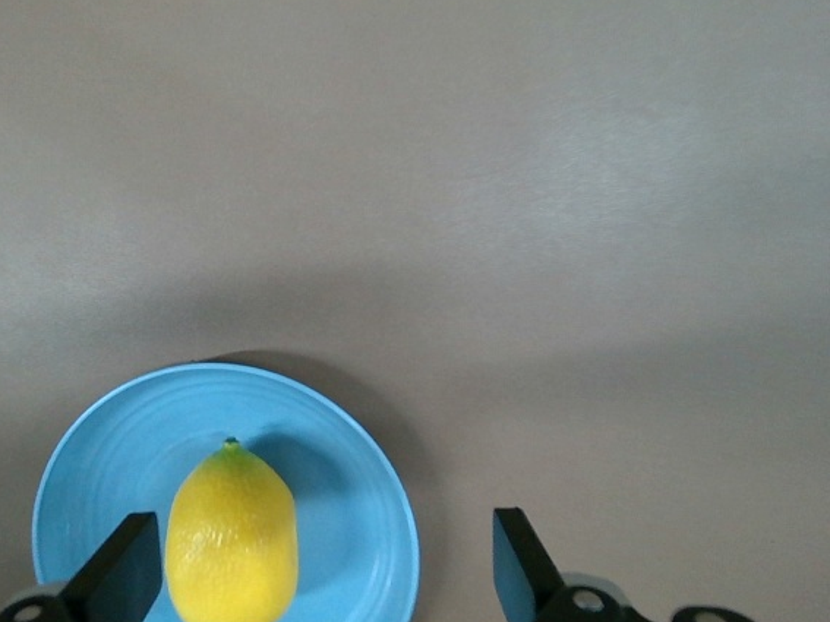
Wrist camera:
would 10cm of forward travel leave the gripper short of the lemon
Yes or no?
no
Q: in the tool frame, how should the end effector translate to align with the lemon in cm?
4.6cm left / 5.5cm down
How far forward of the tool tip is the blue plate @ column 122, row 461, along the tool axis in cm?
12.9cm
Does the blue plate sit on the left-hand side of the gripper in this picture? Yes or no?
yes
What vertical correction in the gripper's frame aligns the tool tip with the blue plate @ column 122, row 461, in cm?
3.4cm down
